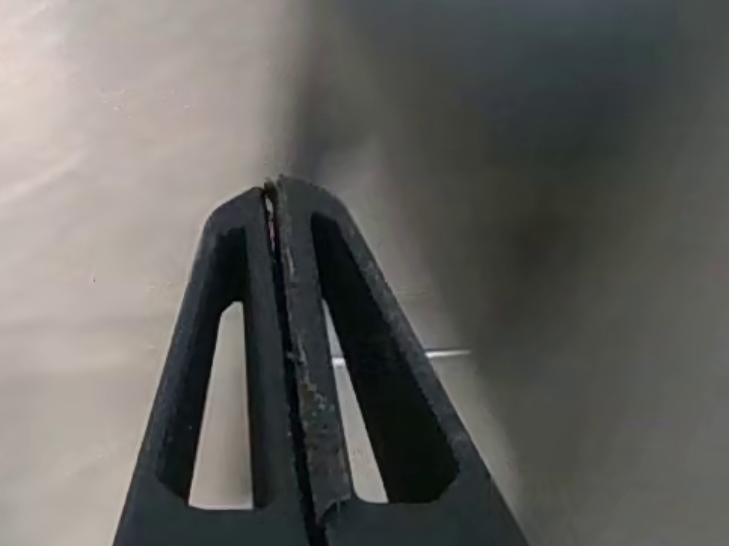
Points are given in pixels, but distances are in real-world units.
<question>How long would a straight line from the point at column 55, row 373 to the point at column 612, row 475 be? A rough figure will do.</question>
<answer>They're about 85 cm apart.</answer>
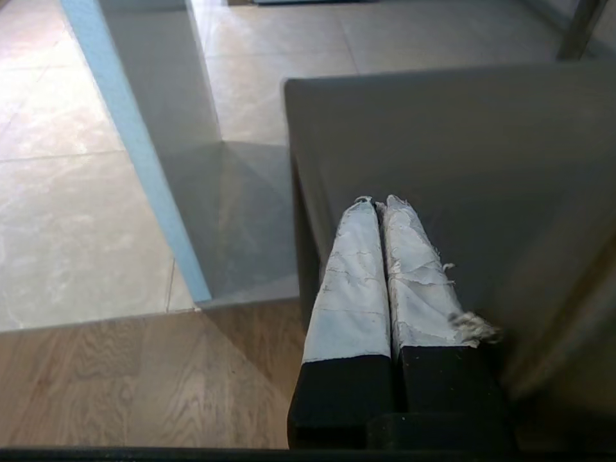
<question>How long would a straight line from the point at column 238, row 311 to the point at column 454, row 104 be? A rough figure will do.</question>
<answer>They're about 69 cm apart.</answer>
